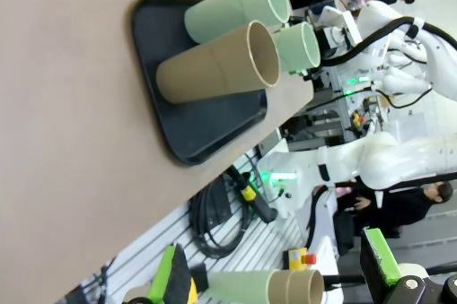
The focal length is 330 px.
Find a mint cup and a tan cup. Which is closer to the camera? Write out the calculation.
Mint cup: pixel (260, 0), depth ≈ 44.8 cm
Tan cup: pixel (238, 62), depth ≈ 37.4 cm
Comparison: 37.4 < 44.8
Answer: tan cup
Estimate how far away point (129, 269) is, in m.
0.50
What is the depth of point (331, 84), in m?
2.50
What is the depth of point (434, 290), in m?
0.09
